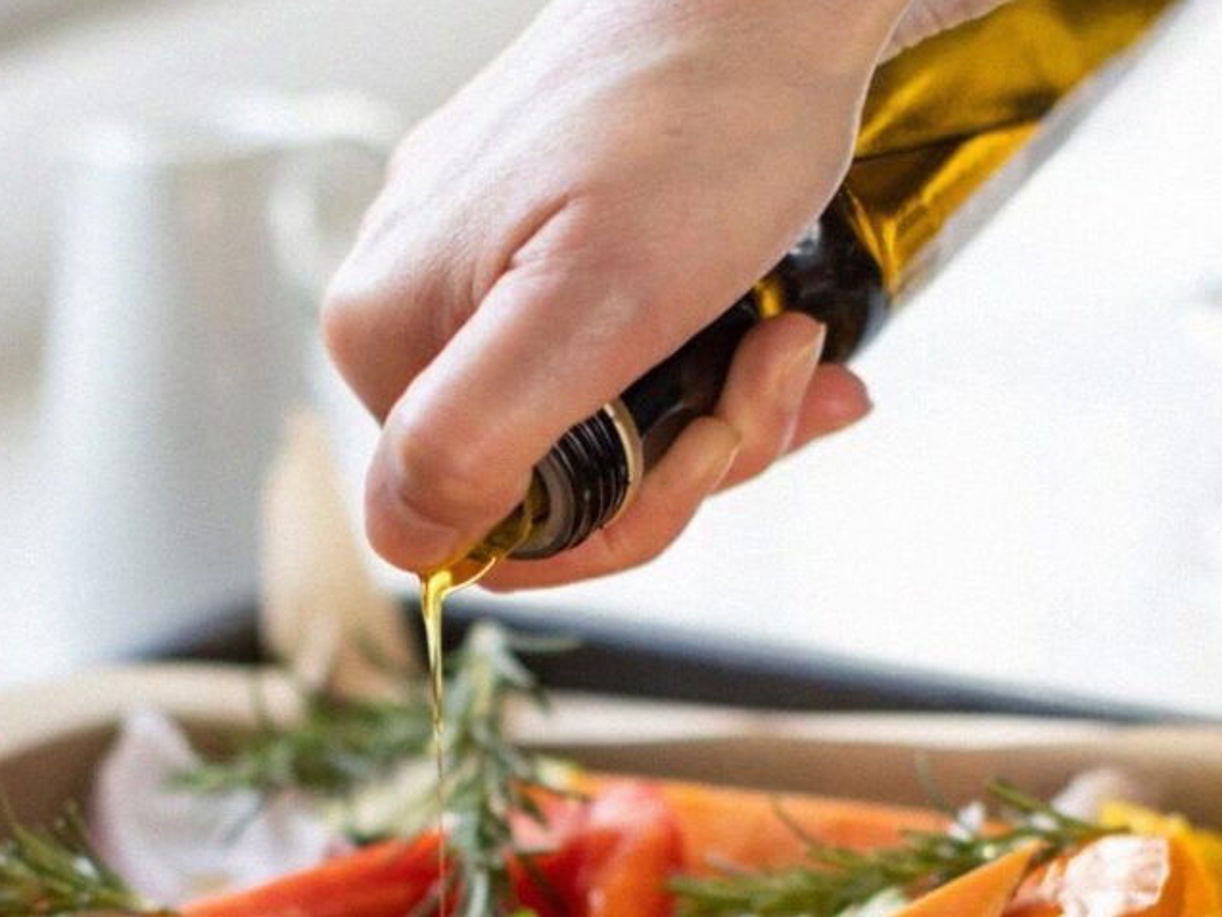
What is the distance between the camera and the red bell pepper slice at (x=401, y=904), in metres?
Close to 0.794m.

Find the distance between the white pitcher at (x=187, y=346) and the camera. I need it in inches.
Roughly 42.2in.

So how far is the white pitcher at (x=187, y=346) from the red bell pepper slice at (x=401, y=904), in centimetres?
It's about 32.2cm.

